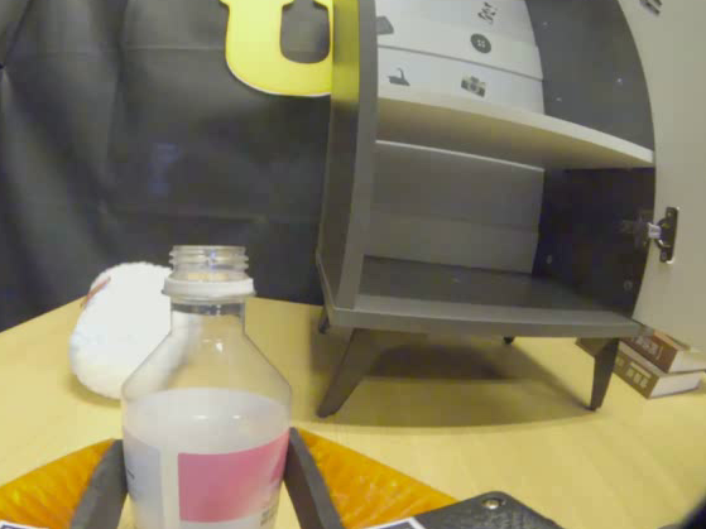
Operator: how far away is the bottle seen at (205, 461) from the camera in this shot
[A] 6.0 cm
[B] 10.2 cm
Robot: B
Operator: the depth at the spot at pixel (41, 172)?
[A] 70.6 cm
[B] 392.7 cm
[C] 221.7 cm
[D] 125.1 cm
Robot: A
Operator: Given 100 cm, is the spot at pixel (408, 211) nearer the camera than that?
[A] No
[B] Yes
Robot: B
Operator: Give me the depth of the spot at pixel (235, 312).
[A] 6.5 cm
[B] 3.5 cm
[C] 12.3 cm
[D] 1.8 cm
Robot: C
